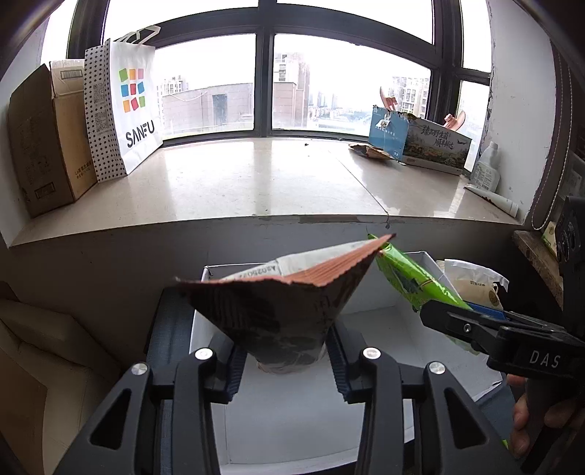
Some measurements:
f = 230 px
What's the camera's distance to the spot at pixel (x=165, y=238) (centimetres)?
It's about 30 centimetres away.
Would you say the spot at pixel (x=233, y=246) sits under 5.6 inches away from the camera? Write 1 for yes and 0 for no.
0
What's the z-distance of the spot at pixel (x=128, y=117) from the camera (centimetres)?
Maybe 41 centimetres.
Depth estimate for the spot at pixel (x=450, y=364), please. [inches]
Somewhere near 8 inches.
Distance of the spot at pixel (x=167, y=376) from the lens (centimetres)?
About 6 centimetres.
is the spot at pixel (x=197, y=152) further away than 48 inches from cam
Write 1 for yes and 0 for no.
0
